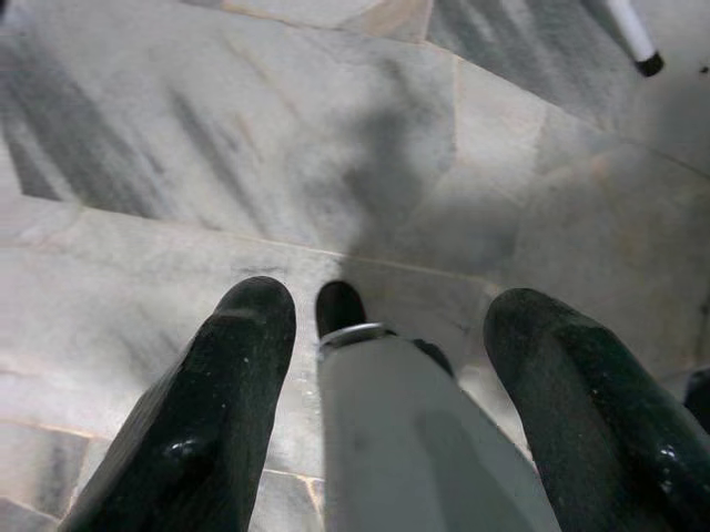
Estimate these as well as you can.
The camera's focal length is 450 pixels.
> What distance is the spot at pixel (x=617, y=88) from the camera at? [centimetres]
65cm
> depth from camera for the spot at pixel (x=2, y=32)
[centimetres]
65cm
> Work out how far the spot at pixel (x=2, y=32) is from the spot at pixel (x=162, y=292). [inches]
17in
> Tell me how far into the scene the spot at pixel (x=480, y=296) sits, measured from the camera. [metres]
0.65m
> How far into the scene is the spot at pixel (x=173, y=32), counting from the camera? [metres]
0.65m
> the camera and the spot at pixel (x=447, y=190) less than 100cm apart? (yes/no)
yes
